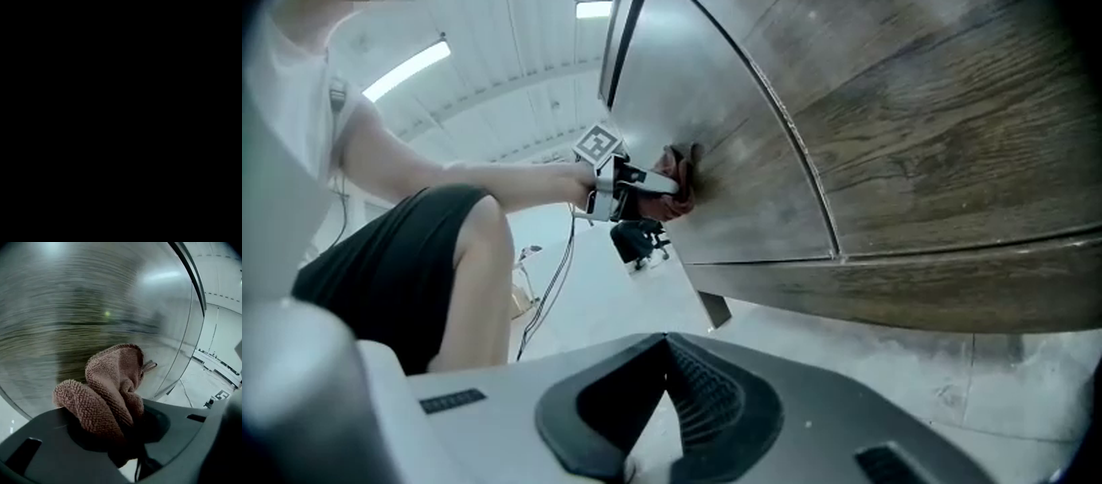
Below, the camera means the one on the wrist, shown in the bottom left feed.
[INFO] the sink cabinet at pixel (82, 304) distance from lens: 1.5 in
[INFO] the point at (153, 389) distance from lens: 8.6 in
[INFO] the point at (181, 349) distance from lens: 7.5 in
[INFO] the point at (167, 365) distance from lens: 7.0 in
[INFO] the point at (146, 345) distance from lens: 3.7 in
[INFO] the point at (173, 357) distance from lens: 7.0 in
